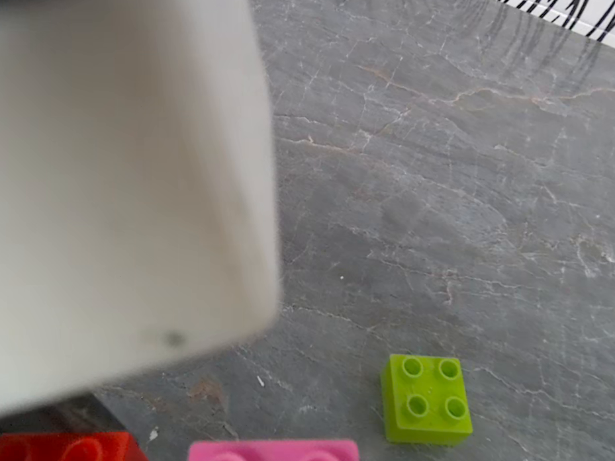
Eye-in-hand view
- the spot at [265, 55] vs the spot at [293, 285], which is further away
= spot at [265, 55]
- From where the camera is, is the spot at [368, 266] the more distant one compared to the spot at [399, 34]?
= No
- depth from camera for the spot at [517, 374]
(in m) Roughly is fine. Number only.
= 0.22
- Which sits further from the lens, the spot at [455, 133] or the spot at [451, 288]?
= spot at [455, 133]
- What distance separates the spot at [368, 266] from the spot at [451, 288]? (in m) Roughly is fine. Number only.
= 0.05
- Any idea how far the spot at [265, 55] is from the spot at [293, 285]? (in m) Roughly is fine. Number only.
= 0.20
